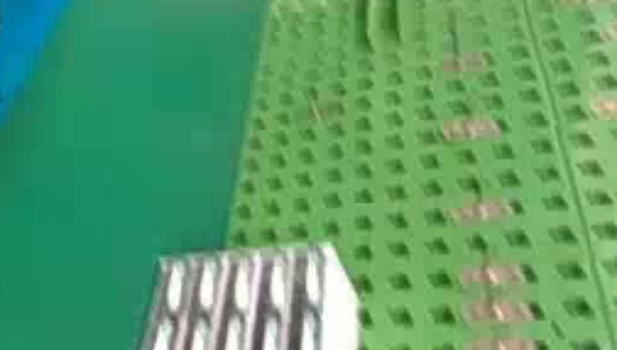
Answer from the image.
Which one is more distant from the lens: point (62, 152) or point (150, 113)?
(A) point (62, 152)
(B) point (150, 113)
B
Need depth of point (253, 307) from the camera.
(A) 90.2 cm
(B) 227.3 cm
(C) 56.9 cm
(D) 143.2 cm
C
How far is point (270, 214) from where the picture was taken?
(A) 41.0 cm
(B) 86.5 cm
B
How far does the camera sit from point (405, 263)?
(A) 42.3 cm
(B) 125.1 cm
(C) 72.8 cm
C
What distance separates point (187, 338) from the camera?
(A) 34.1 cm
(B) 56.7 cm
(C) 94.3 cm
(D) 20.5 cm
B
